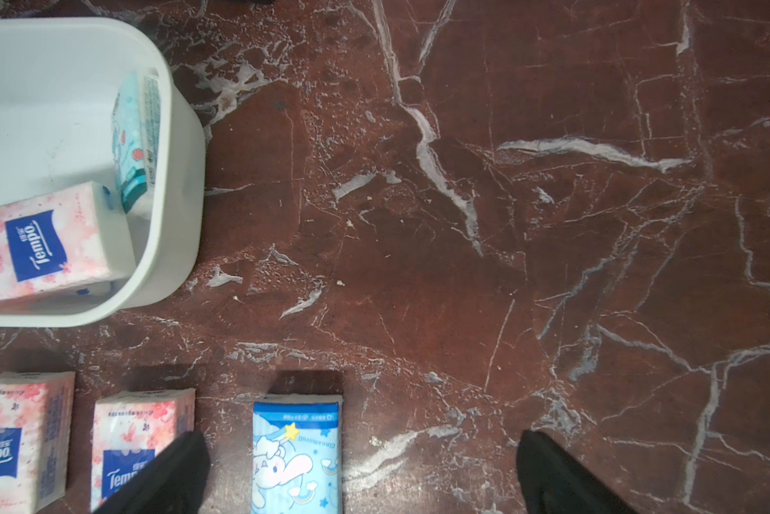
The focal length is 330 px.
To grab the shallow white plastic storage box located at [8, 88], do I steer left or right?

left

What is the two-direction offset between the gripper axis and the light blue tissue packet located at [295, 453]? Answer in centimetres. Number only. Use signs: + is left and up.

(+4.0, -9.5)

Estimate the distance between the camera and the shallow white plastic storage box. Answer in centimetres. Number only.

23.5

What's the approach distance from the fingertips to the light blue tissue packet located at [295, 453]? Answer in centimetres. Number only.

6.4

